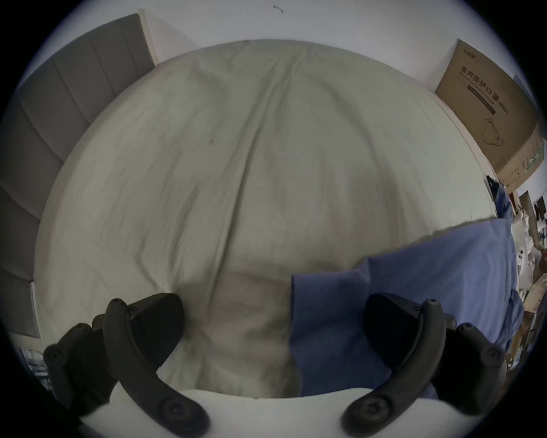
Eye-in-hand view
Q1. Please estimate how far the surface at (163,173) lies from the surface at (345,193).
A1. ~11.9 centimeters

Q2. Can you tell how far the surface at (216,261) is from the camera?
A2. ~7.2 centimeters

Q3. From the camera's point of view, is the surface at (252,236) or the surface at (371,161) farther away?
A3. The surface at (371,161)

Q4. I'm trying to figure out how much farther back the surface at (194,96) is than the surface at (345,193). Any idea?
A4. ~5.0 centimeters

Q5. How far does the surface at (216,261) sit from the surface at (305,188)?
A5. ~6.0 centimeters

